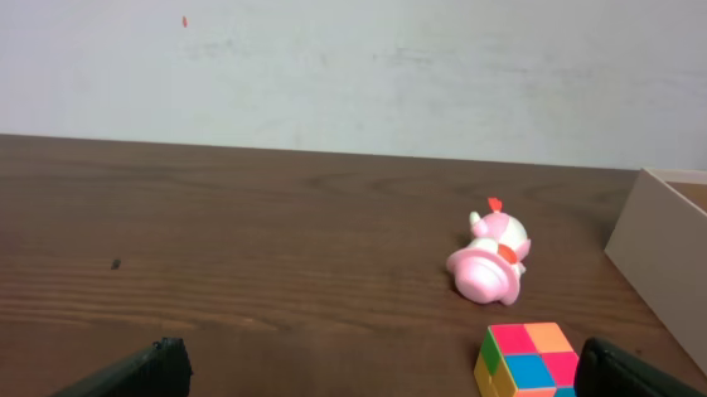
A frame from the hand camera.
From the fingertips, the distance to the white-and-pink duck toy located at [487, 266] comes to 0.262 meters.
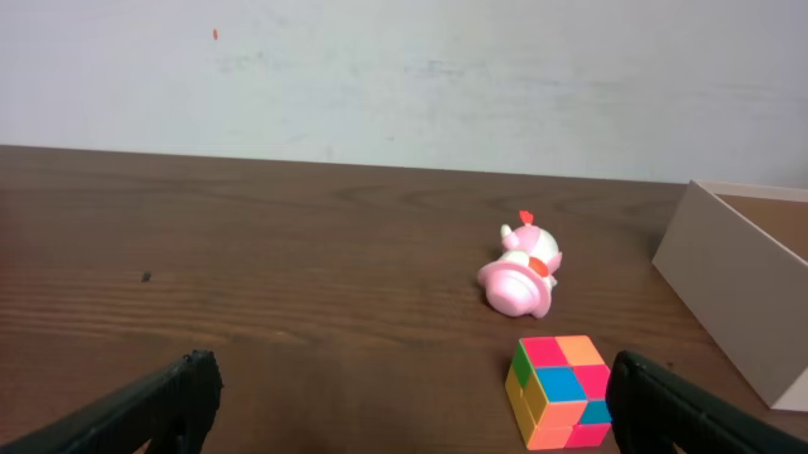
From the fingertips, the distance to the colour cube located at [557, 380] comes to 0.184 meters.
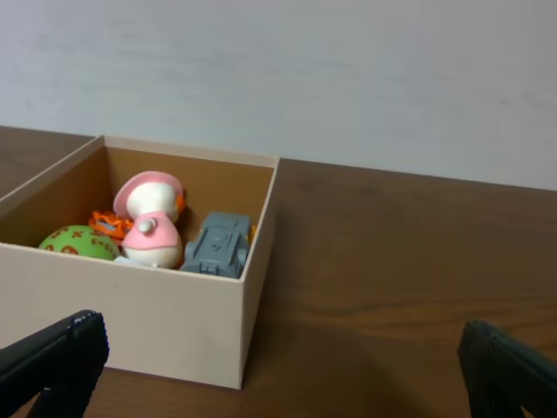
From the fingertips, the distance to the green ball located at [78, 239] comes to 0.246 meters.
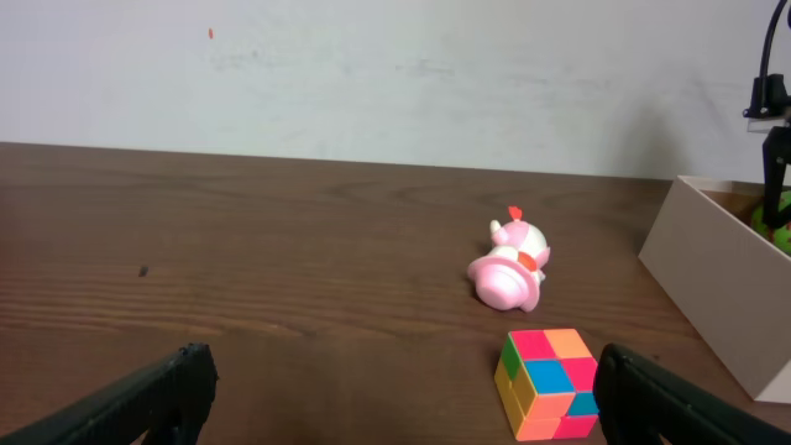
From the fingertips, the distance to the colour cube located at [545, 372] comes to 0.184 meters.
